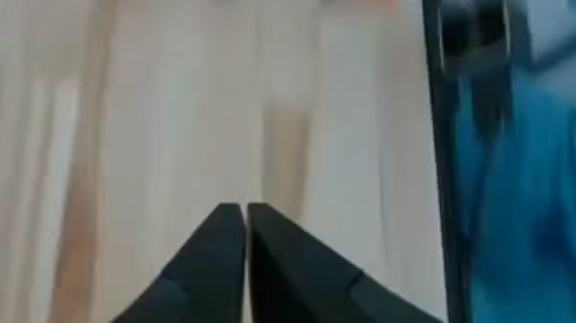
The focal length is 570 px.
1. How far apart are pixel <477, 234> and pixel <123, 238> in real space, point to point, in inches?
9.1 inches.
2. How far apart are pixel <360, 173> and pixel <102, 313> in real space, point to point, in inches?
6.5 inches.
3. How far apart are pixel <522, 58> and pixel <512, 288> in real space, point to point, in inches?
5.3 inches.
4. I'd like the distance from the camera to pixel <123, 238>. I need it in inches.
8.7 inches.
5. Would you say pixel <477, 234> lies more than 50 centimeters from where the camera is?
No.
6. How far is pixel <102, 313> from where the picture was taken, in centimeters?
21.0 centimeters.
